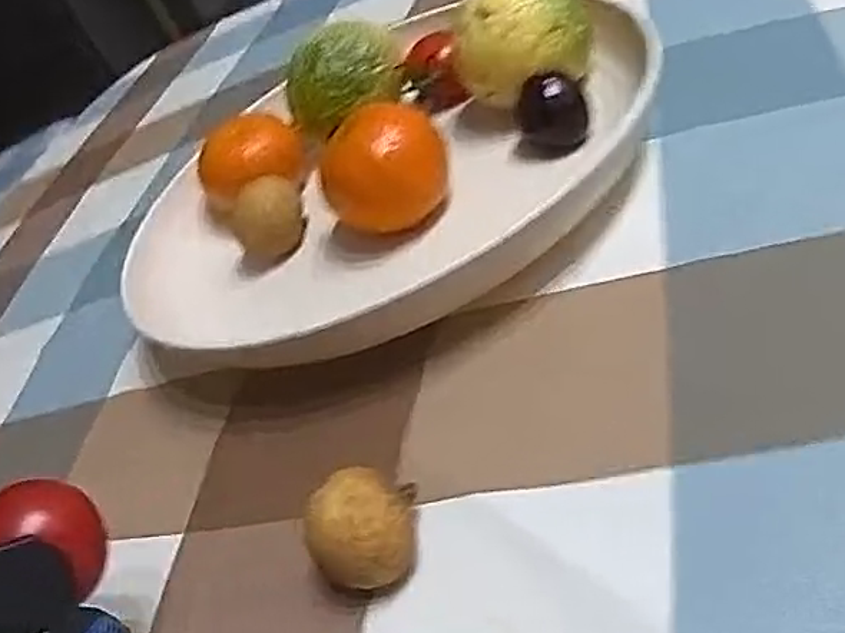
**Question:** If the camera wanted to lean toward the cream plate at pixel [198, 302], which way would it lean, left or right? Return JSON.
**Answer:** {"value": "left"}

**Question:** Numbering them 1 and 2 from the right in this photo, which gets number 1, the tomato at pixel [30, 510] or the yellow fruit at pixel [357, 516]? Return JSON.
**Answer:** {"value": "the yellow fruit"}

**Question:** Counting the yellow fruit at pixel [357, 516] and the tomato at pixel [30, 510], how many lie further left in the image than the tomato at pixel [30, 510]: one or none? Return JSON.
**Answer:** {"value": "none"}

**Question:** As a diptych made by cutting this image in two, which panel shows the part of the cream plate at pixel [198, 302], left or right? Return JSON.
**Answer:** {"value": "left"}

